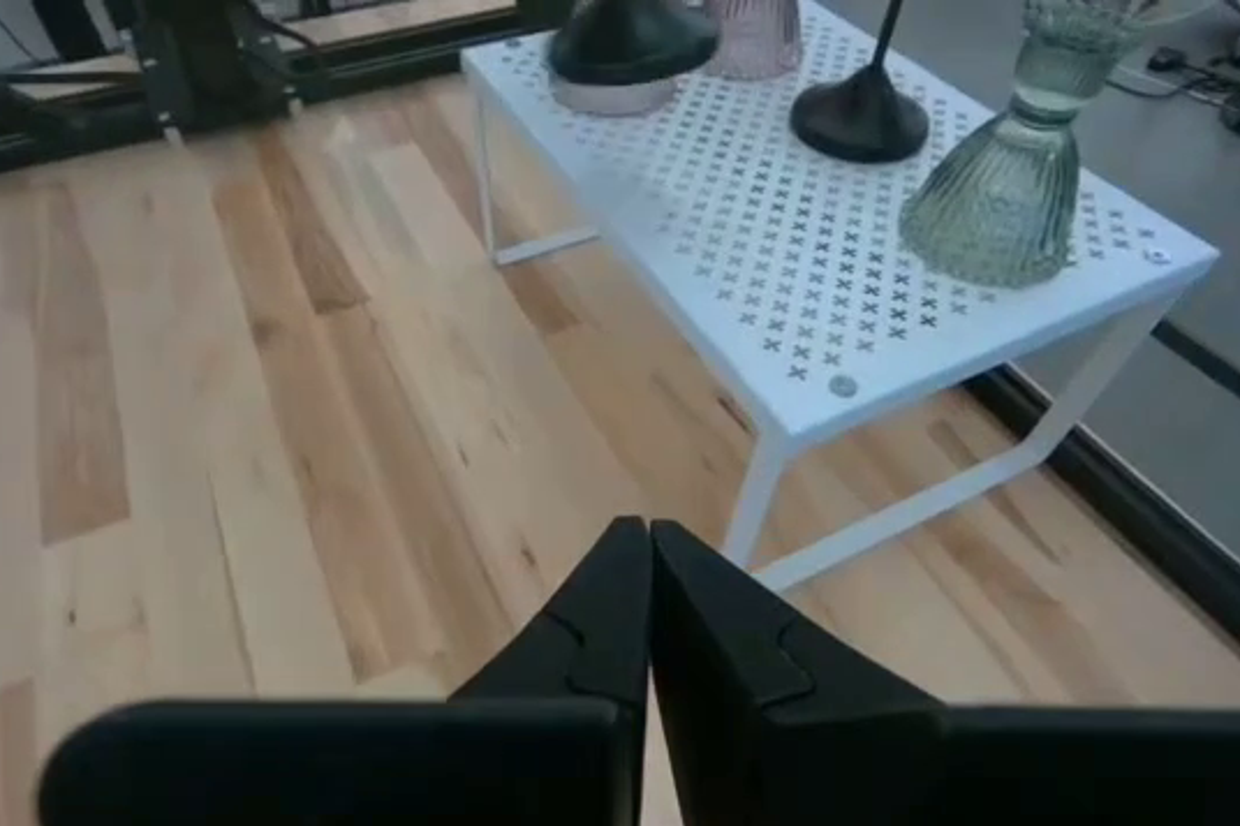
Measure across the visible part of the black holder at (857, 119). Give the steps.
Physical size ≈ 4.7 cm
Opposite edges: (856, 75), (923, 142)
Size in pixels = √((923 - 856)² + (142 - 75)²) = 95 px
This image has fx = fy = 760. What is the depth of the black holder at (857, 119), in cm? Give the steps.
Depth = focal length · physical size / size in pixels = 760 · 4.7 / 95 = 37.6 cm
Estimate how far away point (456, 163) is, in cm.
64.8
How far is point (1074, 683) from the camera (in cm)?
36.4
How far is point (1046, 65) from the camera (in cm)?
27.1
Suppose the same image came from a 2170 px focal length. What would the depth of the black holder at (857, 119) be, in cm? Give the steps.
Depth = focal length · physical size / size in pixels = 2170 · 4.7 / 95 = 107.4 cm
